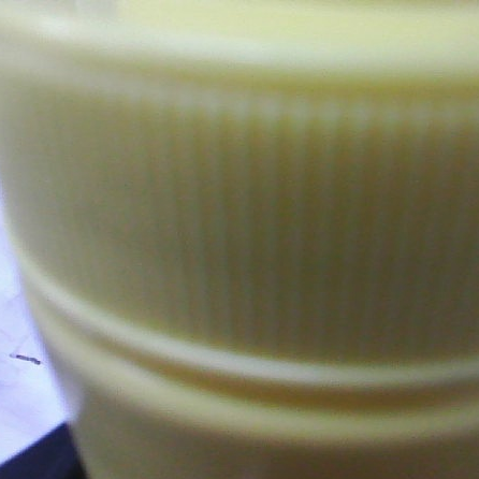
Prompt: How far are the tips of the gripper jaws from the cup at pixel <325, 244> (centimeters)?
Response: About 5.8 cm.

